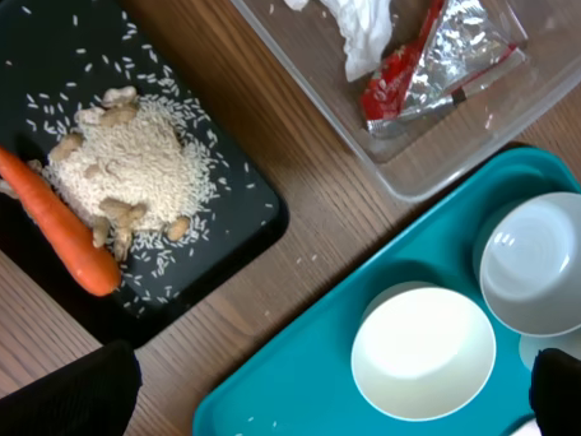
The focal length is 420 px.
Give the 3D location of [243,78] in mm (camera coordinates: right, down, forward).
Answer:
(-35, -109, 330)

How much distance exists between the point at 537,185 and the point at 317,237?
0.19 meters

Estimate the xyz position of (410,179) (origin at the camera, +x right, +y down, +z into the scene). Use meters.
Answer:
(0.102, -0.033, 0.342)

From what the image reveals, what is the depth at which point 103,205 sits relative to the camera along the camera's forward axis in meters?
0.34

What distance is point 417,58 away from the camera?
0.28m

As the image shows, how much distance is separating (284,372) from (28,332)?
226mm

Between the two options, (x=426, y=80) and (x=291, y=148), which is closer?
(x=426, y=80)

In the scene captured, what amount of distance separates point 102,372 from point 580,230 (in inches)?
14.58

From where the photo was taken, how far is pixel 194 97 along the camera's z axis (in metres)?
0.33

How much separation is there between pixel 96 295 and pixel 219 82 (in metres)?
0.20

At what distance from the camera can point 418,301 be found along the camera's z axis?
354 mm

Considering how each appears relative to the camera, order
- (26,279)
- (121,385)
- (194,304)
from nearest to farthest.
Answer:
(121,385)
(194,304)
(26,279)

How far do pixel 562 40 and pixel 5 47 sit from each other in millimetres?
405

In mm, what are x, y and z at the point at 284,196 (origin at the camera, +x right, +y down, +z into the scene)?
(-4, -18, 350)

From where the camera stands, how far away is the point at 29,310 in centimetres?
38.1

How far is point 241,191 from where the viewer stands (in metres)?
0.35

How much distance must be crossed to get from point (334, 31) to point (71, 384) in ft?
0.99

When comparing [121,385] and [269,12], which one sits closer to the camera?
[121,385]

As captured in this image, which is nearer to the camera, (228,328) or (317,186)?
(317,186)

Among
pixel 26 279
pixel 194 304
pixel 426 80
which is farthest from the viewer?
pixel 26 279

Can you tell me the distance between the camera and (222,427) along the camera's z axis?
398 millimetres

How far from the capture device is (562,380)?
7.8 centimetres

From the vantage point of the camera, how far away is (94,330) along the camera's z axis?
34.0 centimetres
